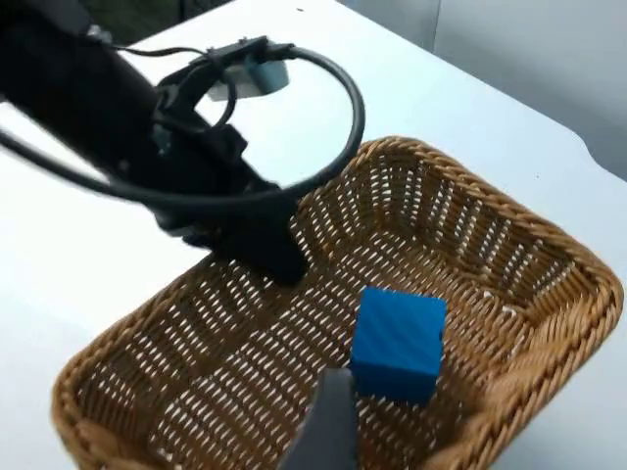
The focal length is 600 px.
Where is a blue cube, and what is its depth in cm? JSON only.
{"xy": [399, 328], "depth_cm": 33.3}
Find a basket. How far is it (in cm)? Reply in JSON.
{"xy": [201, 381], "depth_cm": 43.5}
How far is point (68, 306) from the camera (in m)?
0.52
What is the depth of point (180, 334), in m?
0.41
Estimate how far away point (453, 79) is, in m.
0.75
